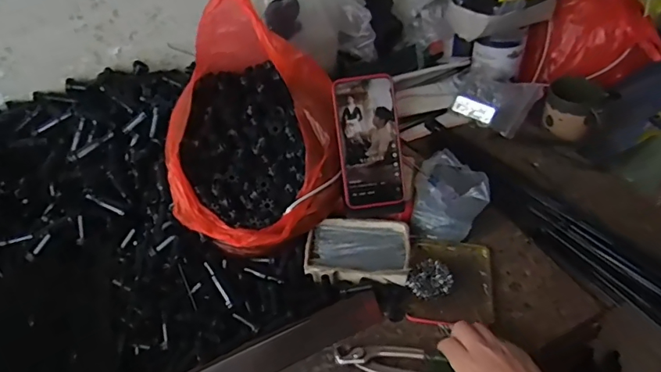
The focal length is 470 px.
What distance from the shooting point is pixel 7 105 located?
2.390 ft

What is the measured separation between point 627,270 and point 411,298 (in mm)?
253

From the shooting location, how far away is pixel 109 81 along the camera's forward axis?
0.735m

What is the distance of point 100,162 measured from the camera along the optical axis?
67.0cm

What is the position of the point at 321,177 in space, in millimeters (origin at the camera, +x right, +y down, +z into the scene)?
(-11, -11, 597)

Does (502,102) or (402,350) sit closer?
(402,350)

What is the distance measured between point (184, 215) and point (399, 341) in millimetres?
292

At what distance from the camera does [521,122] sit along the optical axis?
0.780 metres

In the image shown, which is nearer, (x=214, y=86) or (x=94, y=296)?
(x=94, y=296)

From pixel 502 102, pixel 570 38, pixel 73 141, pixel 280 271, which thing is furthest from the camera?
pixel 570 38

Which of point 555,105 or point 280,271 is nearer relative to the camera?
point 280,271

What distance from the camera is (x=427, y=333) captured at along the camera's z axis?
1.772 feet

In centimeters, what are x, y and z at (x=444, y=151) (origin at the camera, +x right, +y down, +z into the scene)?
(16.3, -5.0, 67.2)

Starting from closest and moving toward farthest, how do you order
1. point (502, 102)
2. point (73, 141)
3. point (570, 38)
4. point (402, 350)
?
point (402, 350)
point (73, 141)
point (502, 102)
point (570, 38)

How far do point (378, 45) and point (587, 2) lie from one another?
0.387 m

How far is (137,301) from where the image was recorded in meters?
0.553

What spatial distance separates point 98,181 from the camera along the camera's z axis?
667mm

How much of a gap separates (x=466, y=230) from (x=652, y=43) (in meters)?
0.537

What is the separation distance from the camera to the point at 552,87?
2.573 ft

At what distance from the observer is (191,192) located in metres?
0.570

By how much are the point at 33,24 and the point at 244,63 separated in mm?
315

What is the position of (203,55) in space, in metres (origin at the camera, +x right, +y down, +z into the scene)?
(-0.165, -0.170, 0.614)

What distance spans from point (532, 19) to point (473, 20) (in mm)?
147
